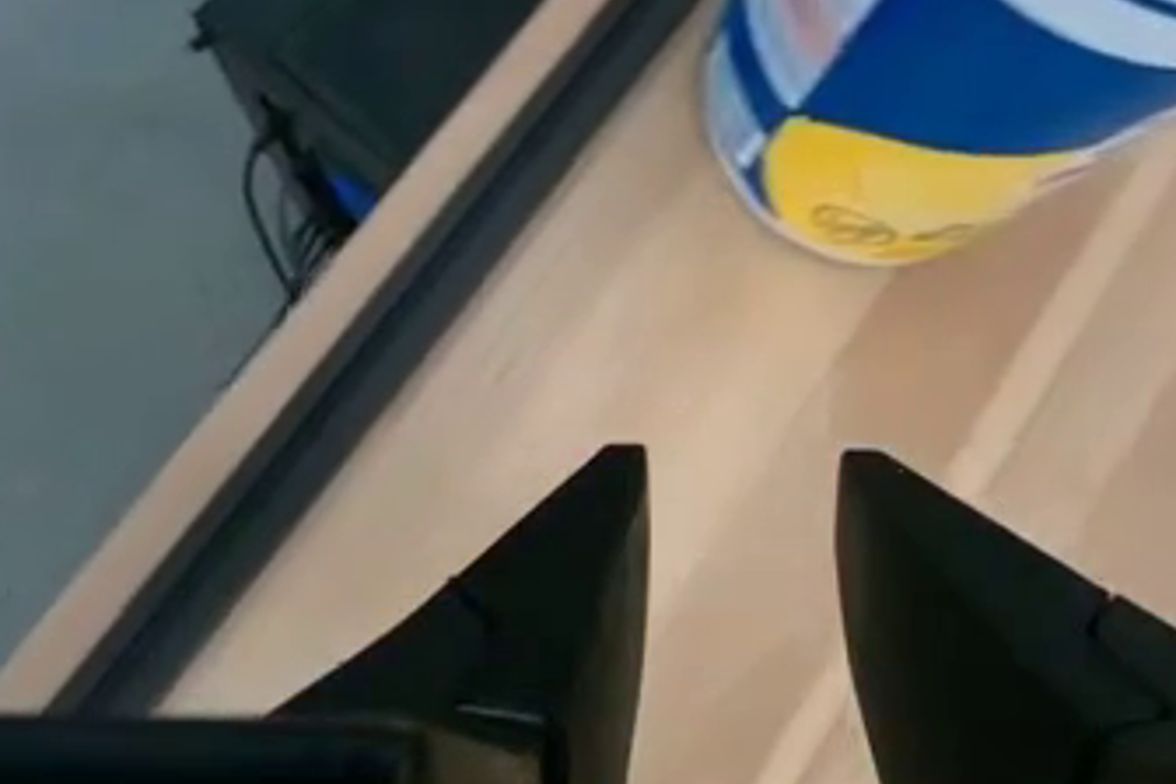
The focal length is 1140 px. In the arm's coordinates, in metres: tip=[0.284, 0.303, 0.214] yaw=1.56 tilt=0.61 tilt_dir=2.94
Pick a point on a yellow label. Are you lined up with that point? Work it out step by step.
Yellow label: pixel (890, 187)
Going straight down, the gripper lands at: (574, 558)
Gap right in the picture ~ 0.071 m
Gap up in the picture ~ 0.087 m
Picture right, in the arm's axes = (cos(yaw), sin(yaw)) = (cos(1.56), sin(1.56)) = (0.011, 1.000)
Picture up, in the arm's axes = (-sin(yaw), cos(yaw)) = (-1.000, 0.011)
Move = gap right * picture right + gap up * picture up = 0.071 * (0.011, 1.000) + 0.087 * (-1.000, 0.011) = (-0.086, 0.072) m
Goal = tip + move = (0.284, 0.303) + (-0.086, 0.072) = (0.198, 0.375) m
Distance to move = sqrt((-0.086)**2 + 0.072**2) = 0.112 m
Lined up (within 0.02 m)? 0.112 >= 0.02, so no
